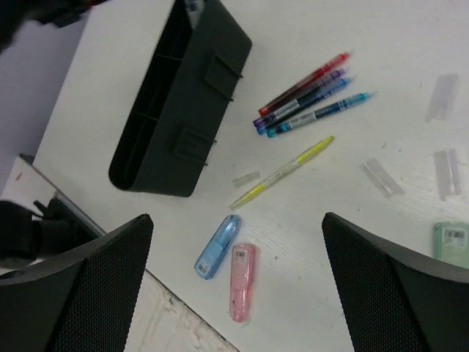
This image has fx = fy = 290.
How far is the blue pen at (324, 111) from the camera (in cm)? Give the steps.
Actual span ≈ 12.0 cm
Edges: (267, 133), (373, 93)
Apparent span = sqrt((373 - 267)^2 + (133 - 93)^2) = 113 px
Depth = focal length * actual span / apparent span = 290 * 12.0 / 113 = 30.8 cm
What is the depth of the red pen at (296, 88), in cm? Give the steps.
Actual span ≈ 11.7 cm
Edges: (260, 114), (348, 53)
Apparent span = sqrt((348 - 260)^2 + (114 - 53)^2) = 107 px
Depth = focal length * actual span / apparent span = 290 * 11.7 / 107 = 31.7 cm
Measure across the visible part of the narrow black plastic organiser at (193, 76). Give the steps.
Actual span ≈ 10.3 cm
Edges: (142, 84), (222, 115)
Apparent span = sqrt((222 - 142)^2 + (115 - 84)^2) = 86 px
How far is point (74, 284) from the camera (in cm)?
8.0
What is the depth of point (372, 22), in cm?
30.6
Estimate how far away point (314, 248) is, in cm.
29.9
